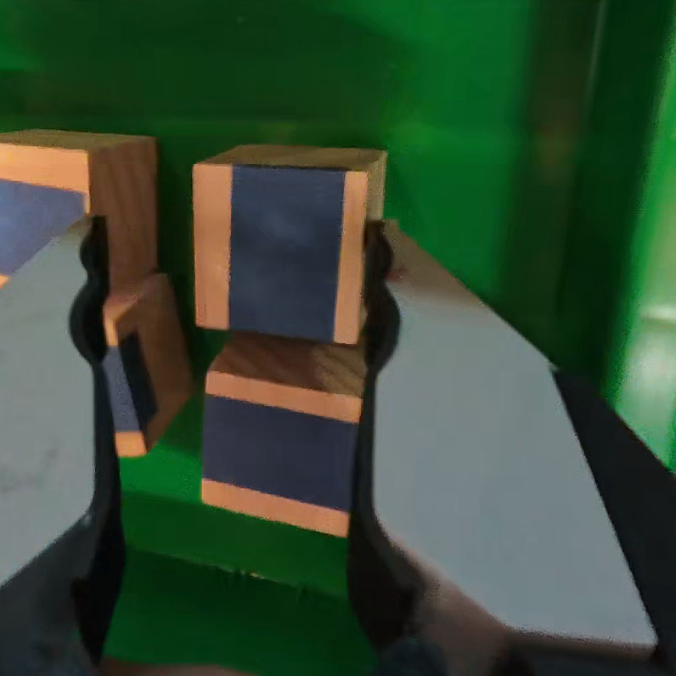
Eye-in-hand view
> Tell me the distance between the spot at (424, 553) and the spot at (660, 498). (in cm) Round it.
Around 3 cm
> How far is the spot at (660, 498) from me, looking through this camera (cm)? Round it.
Around 8 cm
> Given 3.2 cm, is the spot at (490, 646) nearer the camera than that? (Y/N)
N
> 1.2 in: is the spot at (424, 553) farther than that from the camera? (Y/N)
Y
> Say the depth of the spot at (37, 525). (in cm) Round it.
Around 7 cm
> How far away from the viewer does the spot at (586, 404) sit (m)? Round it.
Around 0.09 m
